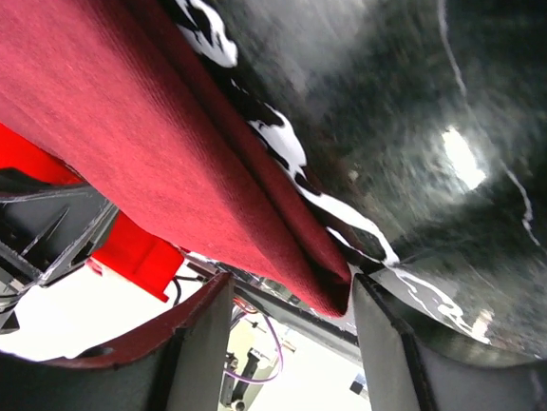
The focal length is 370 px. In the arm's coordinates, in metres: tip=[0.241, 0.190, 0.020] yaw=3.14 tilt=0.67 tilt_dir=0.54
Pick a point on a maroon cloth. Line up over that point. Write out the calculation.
Maroon cloth: pixel (98, 80)
Going straight down, the gripper lands at: (314, 248)
Offset right in the picture: about -0.057 m
Offset up in the picture: about 0.075 m
Picture right, in the arm's axes = (cos(yaw), sin(yaw)) = (cos(3.14), sin(3.14)) = (-1.000, 0.002)
Picture up, in the arm's axes = (-sin(yaw), cos(yaw)) = (-0.002, -1.000)
Move = offset right * picture right + offset up * picture up = -0.057 * (-1.000, 0.002) + 0.075 * (-0.002, -1.000) = (0.057, -0.075) m
New position = tip + move = (0.241, 0.190) + (0.057, -0.075) = (0.298, 0.115) m
Distance to move = sqrt(0.057^2 + (-0.075)^2) = 0.094 m
Lined up to begin with (within 0.02 m)? 0.094 >= 0.02, so no
